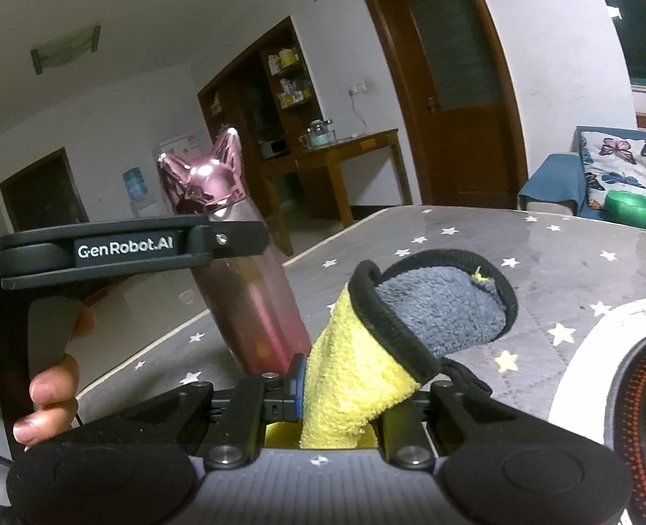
At what distance from the camera does the spot at (x=380, y=107) appear in m?
Answer:
2.26
What depth would a depth sensor at the camera report for the spot at (x=104, y=183) in m?
Answer:
3.41
Compare the spot at (x=144, y=58) with the spot at (x=184, y=112): which one is closer to the camera?
Answer:
spot at (x=144, y=58)
Depth estimate for the spot at (x=567, y=264), please. In m, please.
Answer:
0.31
Need depth of the spot at (x=477, y=506) from the camera. In m, please.
Answer:
0.04
Report the point-to-point distance between the spot at (x=477, y=506) and the spot at (x=144, y=58). In m, please.
Answer:
4.59
What's the depth to the spot at (x=351, y=185) in m?
Answer:
2.85
